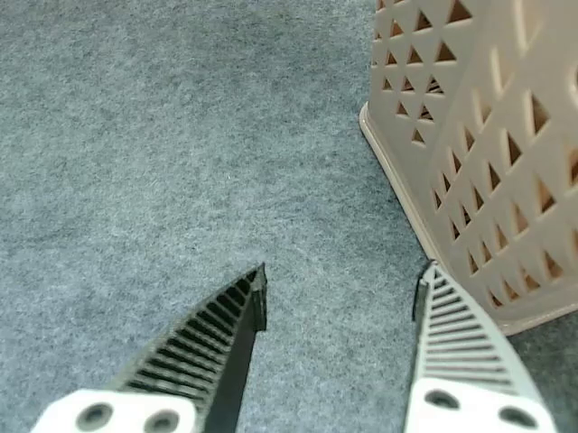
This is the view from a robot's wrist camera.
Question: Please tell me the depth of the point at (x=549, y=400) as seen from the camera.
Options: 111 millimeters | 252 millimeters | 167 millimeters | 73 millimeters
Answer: 167 millimeters

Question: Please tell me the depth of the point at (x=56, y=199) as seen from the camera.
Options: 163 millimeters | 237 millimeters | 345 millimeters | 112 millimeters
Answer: 237 millimeters

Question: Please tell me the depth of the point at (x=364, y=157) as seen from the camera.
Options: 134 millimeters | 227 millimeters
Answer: 227 millimeters

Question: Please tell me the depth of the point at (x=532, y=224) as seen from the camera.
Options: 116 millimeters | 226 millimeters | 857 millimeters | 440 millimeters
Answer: 116 millimeters

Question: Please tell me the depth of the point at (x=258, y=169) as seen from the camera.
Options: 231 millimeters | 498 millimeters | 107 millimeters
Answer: 231 millimeters

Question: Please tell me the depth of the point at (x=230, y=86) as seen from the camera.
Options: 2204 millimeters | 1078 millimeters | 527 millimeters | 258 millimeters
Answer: 258 millimeters

